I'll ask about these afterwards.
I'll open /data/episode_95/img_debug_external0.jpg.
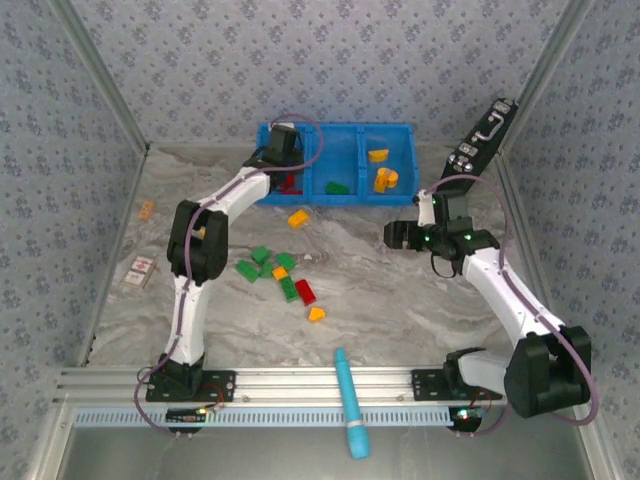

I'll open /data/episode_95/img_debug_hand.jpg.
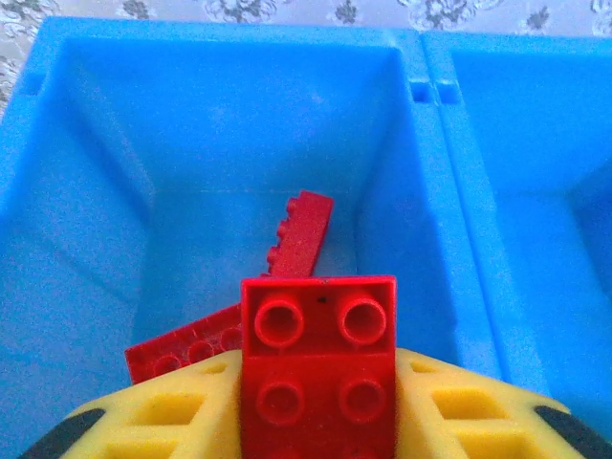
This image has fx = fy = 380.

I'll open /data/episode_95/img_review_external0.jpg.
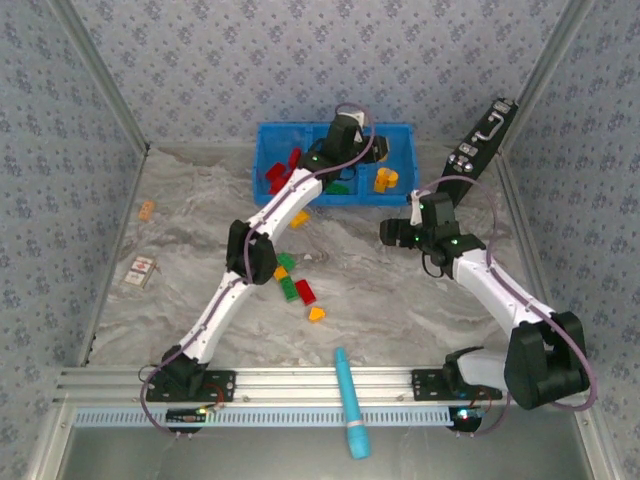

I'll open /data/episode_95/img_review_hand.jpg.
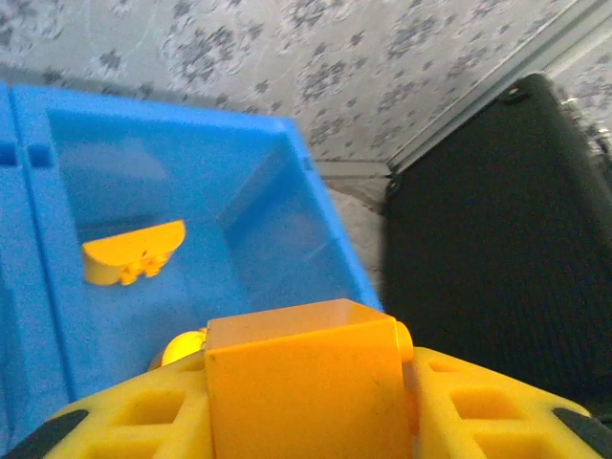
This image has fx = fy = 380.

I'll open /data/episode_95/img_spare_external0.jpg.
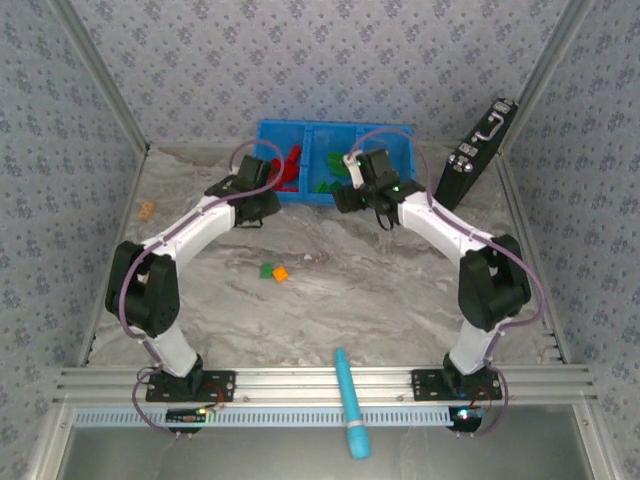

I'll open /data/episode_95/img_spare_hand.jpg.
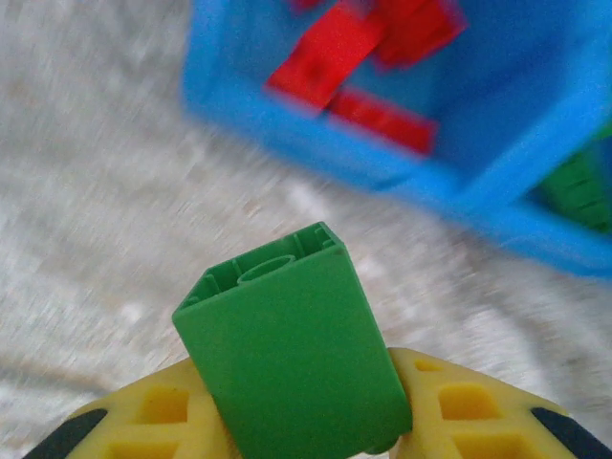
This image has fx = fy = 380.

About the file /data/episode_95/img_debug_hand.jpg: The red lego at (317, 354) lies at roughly 7.5 centimeters from the camera.
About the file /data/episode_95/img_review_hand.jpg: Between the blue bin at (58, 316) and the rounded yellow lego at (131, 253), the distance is 10.8 centimeters.
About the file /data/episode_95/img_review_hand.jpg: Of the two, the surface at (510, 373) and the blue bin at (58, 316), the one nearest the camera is the blue bin at (58, 316).
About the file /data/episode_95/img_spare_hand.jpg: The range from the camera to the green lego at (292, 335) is 6.6 centimeters.
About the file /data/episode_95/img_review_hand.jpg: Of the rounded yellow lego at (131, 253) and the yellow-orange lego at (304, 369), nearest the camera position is the yellow-orange lego.
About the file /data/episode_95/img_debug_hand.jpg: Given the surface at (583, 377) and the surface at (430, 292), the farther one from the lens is the surface at (583, 377).
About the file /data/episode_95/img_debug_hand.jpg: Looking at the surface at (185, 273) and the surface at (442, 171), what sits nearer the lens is the surface at (442, 171).
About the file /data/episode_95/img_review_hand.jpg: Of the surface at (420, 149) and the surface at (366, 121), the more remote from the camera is the surface at (420, 149).
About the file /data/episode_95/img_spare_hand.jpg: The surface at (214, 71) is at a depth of 15.4 centimeters.
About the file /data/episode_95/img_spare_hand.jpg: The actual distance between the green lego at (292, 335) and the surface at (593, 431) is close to 31.7 centimeters.
